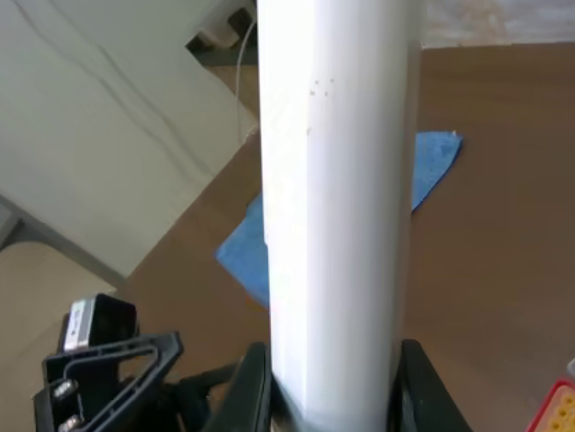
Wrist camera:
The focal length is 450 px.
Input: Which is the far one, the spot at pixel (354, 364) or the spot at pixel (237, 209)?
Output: the spot at pixel (237, 209)
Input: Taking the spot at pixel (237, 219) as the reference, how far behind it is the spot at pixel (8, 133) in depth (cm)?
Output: about 68.2 centimeters
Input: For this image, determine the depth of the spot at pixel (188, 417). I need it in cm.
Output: about 34.1 centimeters
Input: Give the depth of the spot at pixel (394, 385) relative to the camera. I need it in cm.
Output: about 7.8 centimeters
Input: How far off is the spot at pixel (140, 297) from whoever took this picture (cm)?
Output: about 81.6 centimeters
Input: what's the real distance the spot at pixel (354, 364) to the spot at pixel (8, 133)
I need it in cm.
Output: about 164.5 centimeters
